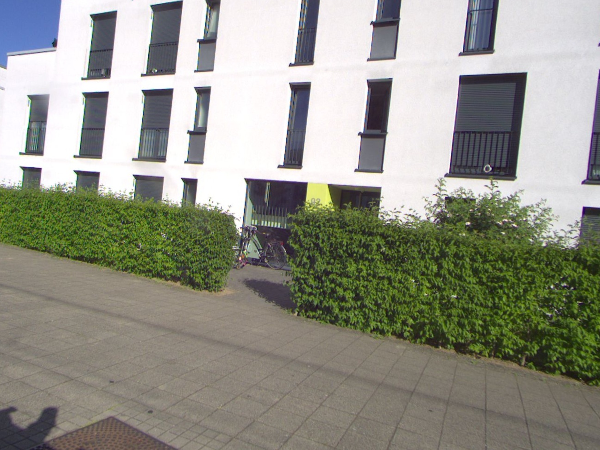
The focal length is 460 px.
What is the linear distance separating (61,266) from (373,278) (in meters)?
6.43

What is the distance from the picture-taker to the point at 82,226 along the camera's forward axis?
9865mm

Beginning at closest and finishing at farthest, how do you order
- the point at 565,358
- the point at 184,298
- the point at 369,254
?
the point at 565,358 → the point at 369,254 → the point at 184,298

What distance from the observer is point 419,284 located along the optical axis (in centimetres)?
641

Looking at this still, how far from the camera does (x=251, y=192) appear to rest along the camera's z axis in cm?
1449

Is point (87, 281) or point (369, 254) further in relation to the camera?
point (87, 281)

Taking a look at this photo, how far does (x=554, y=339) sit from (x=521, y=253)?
1.01 m

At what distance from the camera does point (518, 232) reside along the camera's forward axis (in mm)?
7147

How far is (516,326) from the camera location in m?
5.88

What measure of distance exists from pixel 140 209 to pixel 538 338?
715 cm

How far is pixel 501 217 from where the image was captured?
23.2 feet

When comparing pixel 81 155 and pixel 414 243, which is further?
pixel 81 155

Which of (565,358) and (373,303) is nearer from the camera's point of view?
(565,358)

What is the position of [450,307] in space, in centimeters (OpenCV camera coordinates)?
(195, 104, 623)

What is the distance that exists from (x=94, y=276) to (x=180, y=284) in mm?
1620

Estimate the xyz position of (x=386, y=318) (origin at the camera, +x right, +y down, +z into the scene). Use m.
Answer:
(1.21, 1.27, 6.61)

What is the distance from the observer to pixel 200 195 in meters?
14.3

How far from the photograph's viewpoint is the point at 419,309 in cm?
633

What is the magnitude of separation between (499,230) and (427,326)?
1.72 m

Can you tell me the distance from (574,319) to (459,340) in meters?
1.28

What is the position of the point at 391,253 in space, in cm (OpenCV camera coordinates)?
(125, 38, 648)

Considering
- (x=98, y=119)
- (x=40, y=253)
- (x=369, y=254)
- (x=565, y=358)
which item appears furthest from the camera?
(x=98, y=119)

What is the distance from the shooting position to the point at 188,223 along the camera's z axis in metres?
8.37
